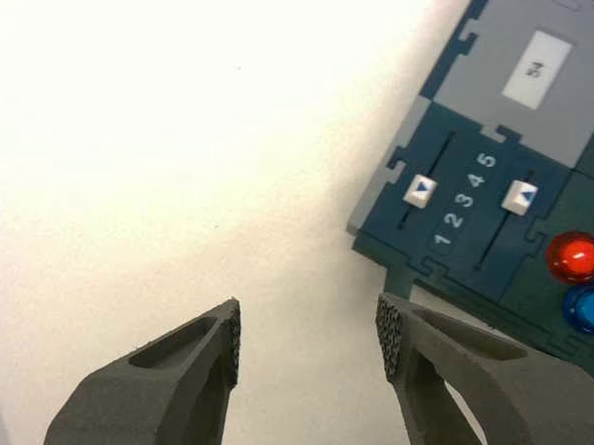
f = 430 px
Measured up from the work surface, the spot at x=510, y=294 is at 0.086 meters.
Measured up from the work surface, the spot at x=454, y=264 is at 0.087 meters.
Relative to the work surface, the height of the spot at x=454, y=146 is 0.087 meters.
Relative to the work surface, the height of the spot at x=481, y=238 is 0.087 meters.
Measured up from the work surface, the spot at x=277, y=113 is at 0.000 meters.
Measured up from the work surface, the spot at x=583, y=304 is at 0.094 meters.
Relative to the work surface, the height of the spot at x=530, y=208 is 0.087 meters.
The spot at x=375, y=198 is 0.086 meters above the work surface.
